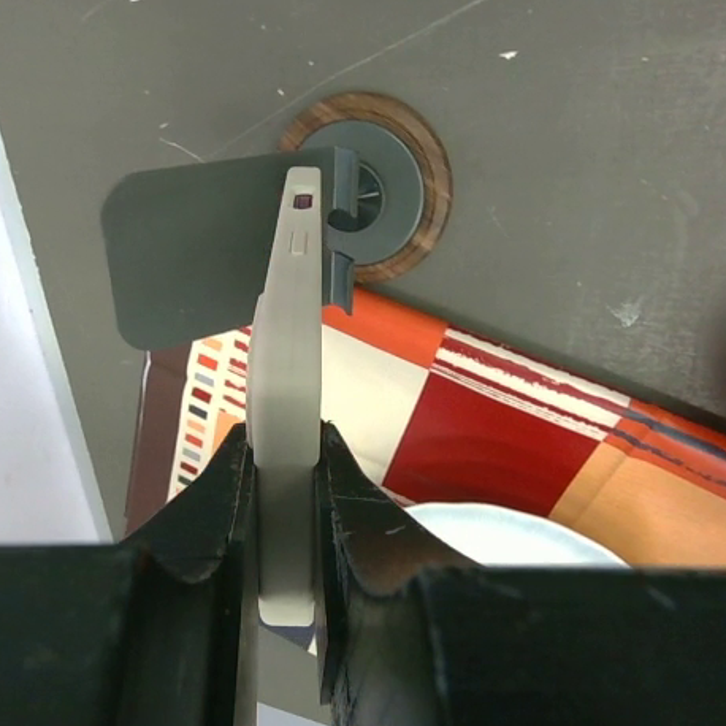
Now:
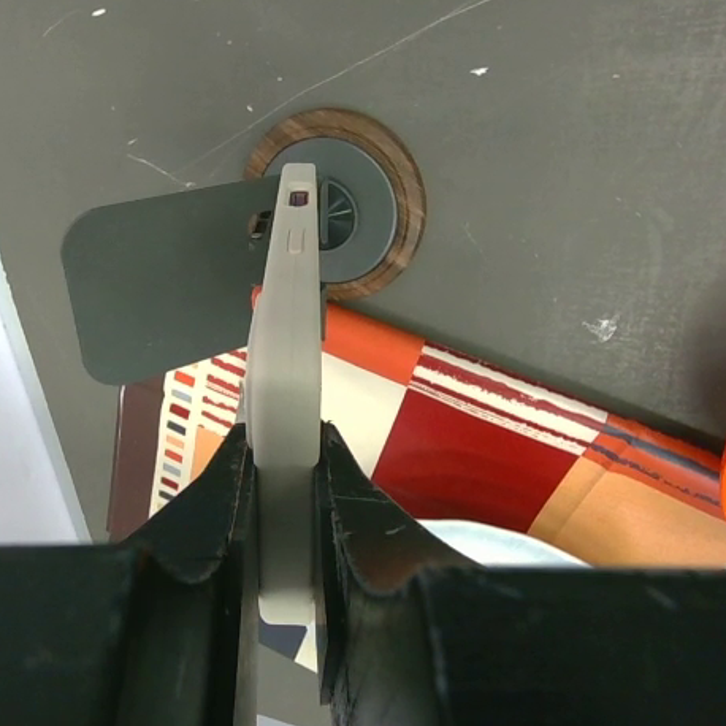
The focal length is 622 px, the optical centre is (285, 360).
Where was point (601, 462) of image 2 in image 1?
[622, 447]
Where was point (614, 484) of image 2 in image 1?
[635, 470]
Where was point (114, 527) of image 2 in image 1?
[132, 512]
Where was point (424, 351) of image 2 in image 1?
[447, 334]
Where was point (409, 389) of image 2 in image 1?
[432, 372]
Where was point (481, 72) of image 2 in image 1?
[510, 55]
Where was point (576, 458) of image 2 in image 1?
[597, 444]
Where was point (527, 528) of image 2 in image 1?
[547, 513]
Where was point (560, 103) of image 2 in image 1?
[588, 87]
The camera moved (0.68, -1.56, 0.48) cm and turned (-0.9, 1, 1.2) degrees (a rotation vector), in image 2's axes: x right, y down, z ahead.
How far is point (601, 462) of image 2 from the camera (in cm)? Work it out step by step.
In image 1: (622, 447)
Lens distortion: small
With the camera's turn undone = (622, 447) rotated by (0.9, -1, -1.2) degrees = (609, 429)
Parallax in y = 429 - 462 = -33 px
Pixels from centre = 429 - 360 = 69 px
Depth = (focal length · move down - pixels from centre · move ahead) / parallax = (622 · (-1.56) - 69 · 0.48) / (-33) = (-970.32 - 33.12) / (-33) = -1003.44 / (-33) = 30.4 cm
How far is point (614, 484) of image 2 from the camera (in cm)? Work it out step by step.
In image 1: (635, 470)
Lens distortion: small
With the camera's turn undone = (635, 470) rotated by (0.9, -1, -1.2) degrees = (622, 452)
Parallax in y = 452 - 484 = -32 px
Pixels from centre = 452 - 360 = 92 px
Depth = (focal length · move down - pixels from centre · move ahead) / parallax = (622 · (-1.56) - 92 · 0.48) / (-32) = (-970.32 - 44.16) / (-32) = -1014.48 / (-32) = 31.7 cm
